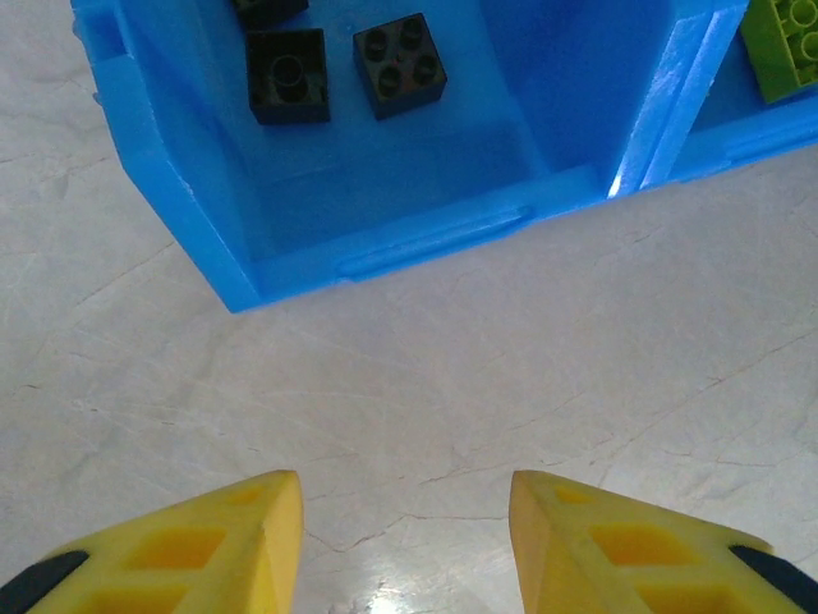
the 3d offset from hand to the green lego in hand frame
Tell me briefly.
0.170 m right, 0.087 m up and 0.189 m forward, gripper frame.
how far do my fingers have to go to hit the blue tray seen at 566,111, each way
Reply in plain English.
To get to the blue tray seen at 566,111: 0.063 m right, 0.056 m up and 0.136 m forward.
